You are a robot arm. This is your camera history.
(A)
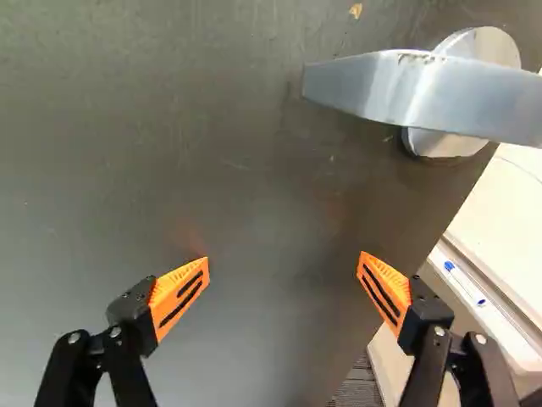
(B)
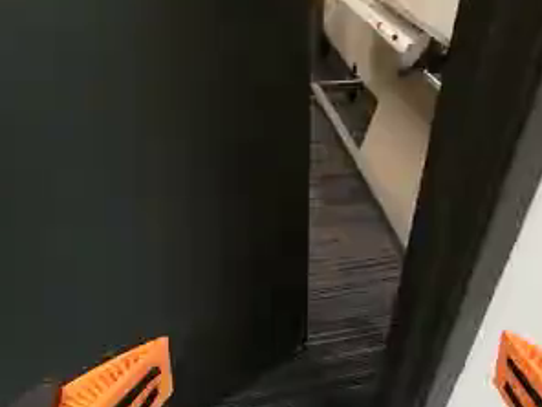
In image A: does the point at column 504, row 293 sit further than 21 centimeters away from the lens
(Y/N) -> Y
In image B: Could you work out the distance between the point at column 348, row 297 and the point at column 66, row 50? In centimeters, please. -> about 101.2 centimeters
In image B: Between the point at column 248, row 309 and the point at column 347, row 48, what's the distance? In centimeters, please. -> about 215.5 centimeters
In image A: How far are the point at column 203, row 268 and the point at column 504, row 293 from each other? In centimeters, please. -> about 59.1 centimeters
